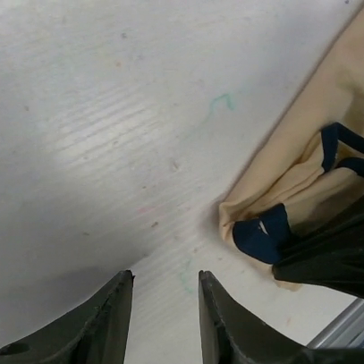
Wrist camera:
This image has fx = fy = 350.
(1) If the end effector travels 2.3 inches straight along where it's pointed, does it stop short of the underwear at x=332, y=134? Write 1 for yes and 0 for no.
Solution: 1
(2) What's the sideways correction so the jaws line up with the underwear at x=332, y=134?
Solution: 8.9 centimeters to the right
